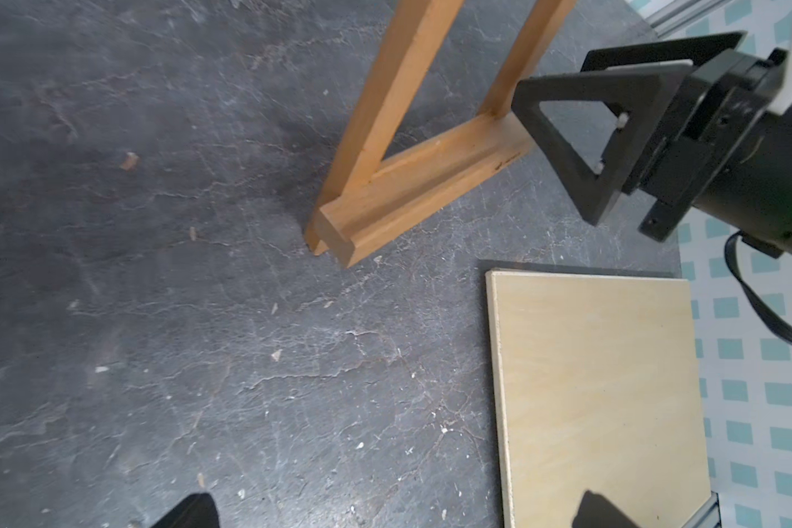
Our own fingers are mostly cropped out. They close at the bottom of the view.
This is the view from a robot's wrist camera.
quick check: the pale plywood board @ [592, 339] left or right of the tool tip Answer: Right
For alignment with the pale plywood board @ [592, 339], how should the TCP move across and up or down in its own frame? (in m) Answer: 0.207 metres to the right, 0.115 metres down
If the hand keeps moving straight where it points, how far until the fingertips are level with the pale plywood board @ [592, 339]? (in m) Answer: Around 0.266 metres
